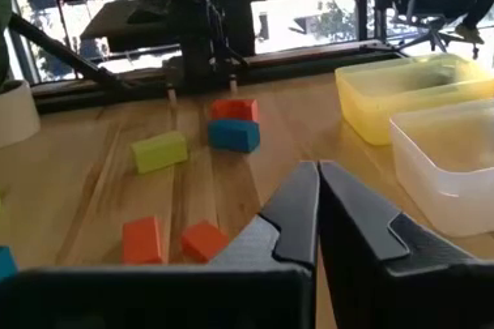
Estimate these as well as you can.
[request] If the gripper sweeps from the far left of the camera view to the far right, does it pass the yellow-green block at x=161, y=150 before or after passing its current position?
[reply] Before
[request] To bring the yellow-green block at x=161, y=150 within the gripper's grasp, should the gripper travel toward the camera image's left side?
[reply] Yes
